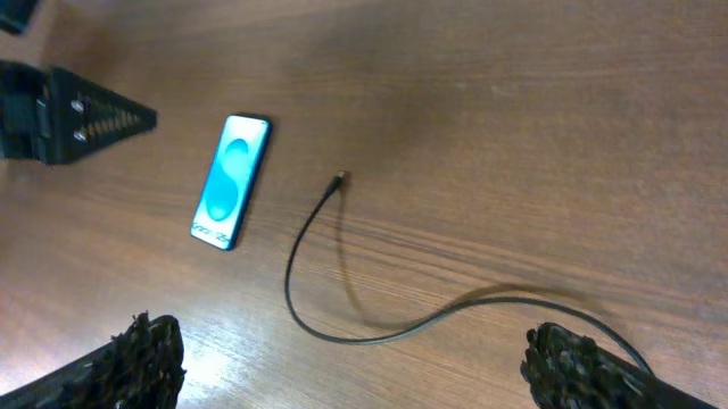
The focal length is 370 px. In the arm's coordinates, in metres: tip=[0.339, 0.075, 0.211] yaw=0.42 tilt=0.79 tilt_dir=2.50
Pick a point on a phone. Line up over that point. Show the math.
Phone: at (246, 131)
Going straight down, the gripper lands at: (488, 308)
Gap right in the image ~ -0.262 m
Gap up in the image ~ 0.200 m
Image right, in the arm's axes = (cos(yaw), sin(yaw)) = (cos(0.42), sin(0.42)) = (0.913, 0.408)
Image up, in the arm's axes = (-sin(yaw), cos(yaw)) = (-0.408, 0.913)
Move = gap right * image right + gap up * image up = -0.262 * (0.913, 0.408) + 0.200 * (-0.408, 0.913) = (-0.321, 0.076) m
Goal = tip + move = (0.339, 0.075) + (-0.321, 0.076) = (0.018, 0.151) m
Distance to move = sqrt((-0.321)**2 + 0.076**2) = 0.330 m
Lined up before moving (within 0.02 m)? 0.330 >= 0.02, so no
